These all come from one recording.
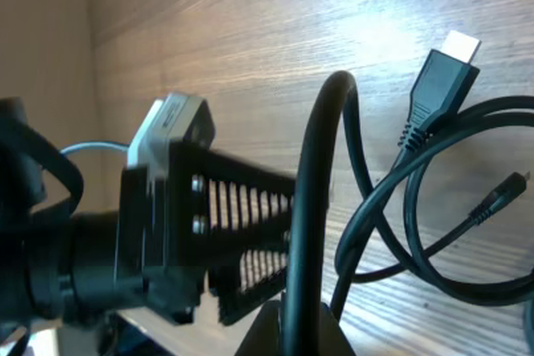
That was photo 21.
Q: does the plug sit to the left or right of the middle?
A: right
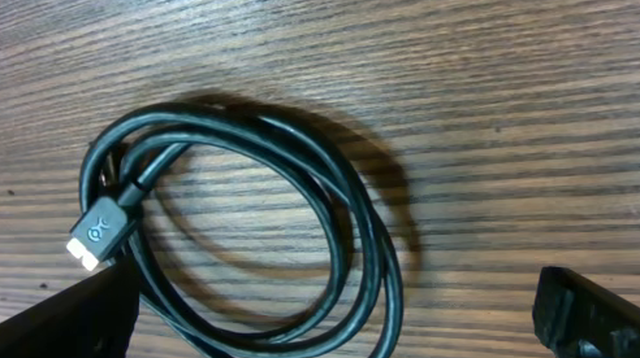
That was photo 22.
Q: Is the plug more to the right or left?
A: left
